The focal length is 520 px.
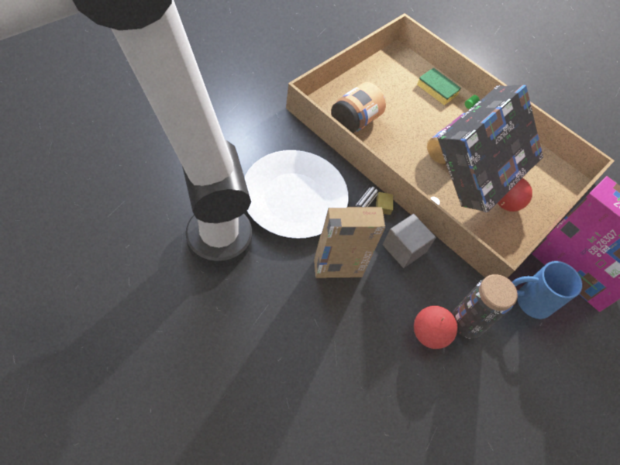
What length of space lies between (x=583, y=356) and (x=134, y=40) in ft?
2.98

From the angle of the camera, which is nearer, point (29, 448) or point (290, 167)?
point (29, 448)

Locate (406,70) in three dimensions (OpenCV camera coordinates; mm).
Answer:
(241, -405, 1299)

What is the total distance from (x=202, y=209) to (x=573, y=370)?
715 millimetres

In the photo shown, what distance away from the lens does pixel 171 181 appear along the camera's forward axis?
3.441ft

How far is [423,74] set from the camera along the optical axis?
1.30m

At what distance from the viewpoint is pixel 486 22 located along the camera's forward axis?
4.731 ft

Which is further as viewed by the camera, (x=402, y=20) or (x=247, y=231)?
(x=402, y=20)

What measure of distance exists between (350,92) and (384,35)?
10.10 inches

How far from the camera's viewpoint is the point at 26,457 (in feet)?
2.52

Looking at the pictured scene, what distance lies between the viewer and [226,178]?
784 mm

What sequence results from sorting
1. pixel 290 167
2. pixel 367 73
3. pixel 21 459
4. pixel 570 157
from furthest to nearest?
pixel 367 73 → pixel 570 157 → pixel 290 167 → pixel 21 459

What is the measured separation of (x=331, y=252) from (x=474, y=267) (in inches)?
12.56

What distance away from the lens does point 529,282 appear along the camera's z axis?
0.97m

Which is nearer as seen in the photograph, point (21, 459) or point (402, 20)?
point (21, 459)

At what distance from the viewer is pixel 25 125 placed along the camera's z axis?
107.7 centimetres

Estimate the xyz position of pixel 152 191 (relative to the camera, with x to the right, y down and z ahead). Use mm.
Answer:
(-312, -81, 1031)

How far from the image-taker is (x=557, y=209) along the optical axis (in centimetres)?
112.6

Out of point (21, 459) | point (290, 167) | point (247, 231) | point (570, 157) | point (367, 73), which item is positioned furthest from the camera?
point (367, 73)

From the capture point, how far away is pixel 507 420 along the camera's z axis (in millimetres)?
880

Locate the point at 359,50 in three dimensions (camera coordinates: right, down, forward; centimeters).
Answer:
(11.8, -43.5, 124.5)

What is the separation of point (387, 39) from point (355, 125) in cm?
34.4

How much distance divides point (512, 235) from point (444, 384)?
36.1cm
